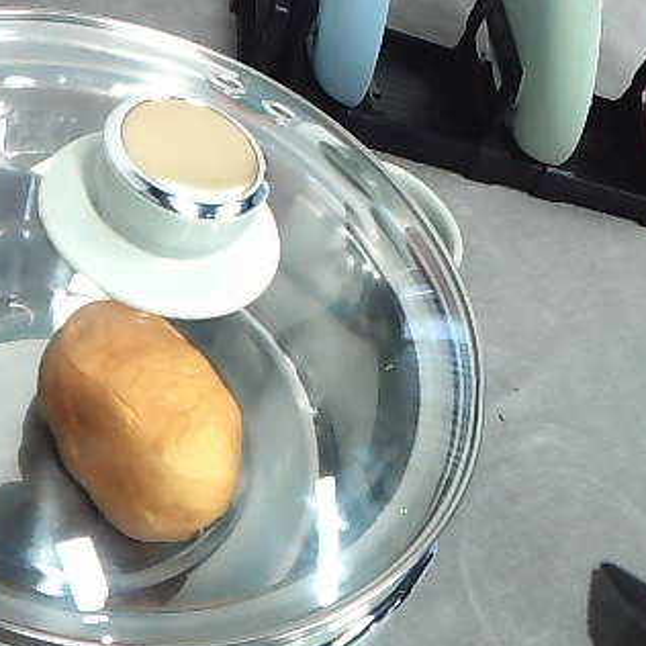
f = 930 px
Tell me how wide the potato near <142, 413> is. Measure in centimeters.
approximately 8.6 cm
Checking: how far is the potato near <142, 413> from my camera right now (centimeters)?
approximately 31.3 cm
